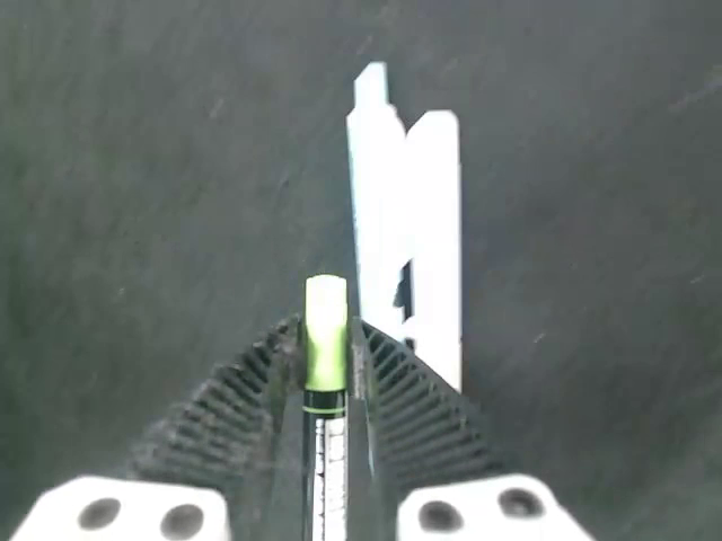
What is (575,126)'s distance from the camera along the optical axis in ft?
0.50

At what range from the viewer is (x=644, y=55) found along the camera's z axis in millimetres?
147

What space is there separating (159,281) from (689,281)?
171 millimetres

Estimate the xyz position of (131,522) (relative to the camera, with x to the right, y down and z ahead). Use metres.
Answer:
(-0.033, 0.035, 0.071)

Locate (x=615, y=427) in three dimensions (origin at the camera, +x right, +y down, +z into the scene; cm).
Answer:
(8.7, 5.6, 18.2)

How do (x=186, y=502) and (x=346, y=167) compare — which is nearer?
(x=186, y=502)

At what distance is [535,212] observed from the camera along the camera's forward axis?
15.9 centimetres

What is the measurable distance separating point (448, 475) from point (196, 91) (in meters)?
0.12

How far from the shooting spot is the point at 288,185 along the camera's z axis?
155 millimetres

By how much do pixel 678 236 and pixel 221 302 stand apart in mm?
147

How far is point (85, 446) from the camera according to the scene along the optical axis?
179 millimetres

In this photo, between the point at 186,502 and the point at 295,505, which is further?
the point at 295,505

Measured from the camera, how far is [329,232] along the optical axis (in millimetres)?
159

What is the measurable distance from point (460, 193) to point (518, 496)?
0.10 meters

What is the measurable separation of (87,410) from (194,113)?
0.354 ft

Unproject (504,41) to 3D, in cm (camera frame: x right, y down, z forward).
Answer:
(3.8, -6.5, 14.5)

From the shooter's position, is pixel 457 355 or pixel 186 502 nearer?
pixel 186 502

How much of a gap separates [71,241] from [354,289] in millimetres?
89

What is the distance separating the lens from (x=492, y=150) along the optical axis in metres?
0.15

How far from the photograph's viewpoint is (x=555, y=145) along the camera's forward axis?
15.3cm

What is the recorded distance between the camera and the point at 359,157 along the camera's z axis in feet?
0.50
